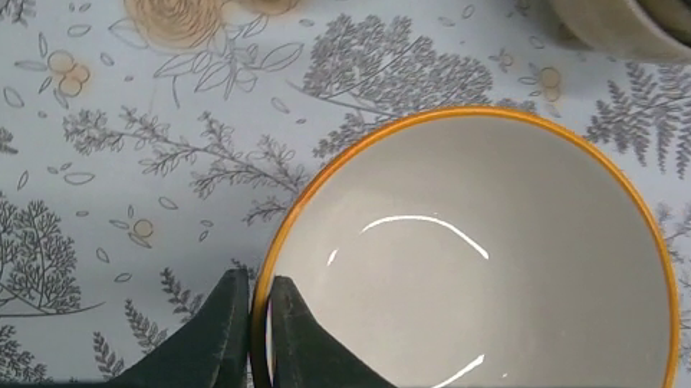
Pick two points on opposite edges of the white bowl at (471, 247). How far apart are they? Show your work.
Physical size ≈ 10.7 cm
Opposite edges: (262, 271), (664, 248)
Size in pixels = √((664 − 262)² + (271 − 248)²) = 403 px
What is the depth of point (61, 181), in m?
0.220
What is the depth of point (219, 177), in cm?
23.4
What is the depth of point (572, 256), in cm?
16.8
